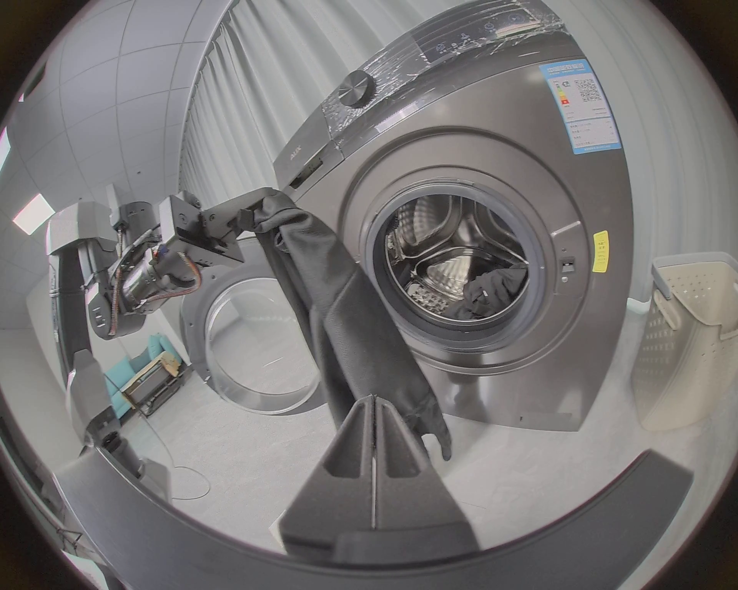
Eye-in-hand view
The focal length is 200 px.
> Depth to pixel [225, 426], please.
34.3in
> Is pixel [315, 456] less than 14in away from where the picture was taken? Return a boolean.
False
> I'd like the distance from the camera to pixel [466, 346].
14.7in
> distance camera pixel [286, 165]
15.1in
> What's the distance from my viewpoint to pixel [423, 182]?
10.4in
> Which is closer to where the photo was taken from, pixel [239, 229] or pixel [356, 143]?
Pixel [239, 229]
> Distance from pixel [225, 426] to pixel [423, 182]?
56.9in
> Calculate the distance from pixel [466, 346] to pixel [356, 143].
16.7in
